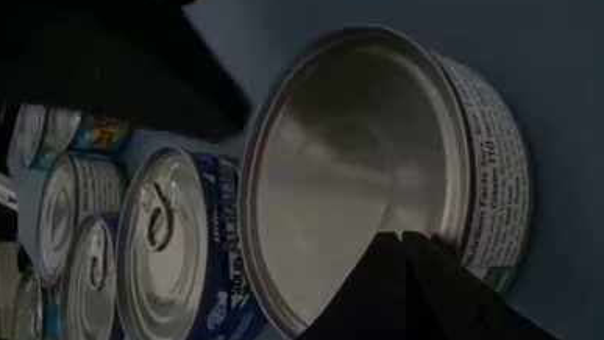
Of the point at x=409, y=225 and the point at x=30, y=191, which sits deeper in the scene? The point at x=30, y=191 is deeper.
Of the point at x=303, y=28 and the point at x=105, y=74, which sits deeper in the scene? The point at x=303, y=28 is deeper.
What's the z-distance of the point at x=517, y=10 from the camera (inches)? Somewhere near 5.4 inches.
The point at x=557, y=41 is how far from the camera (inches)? About 5.0 inches.
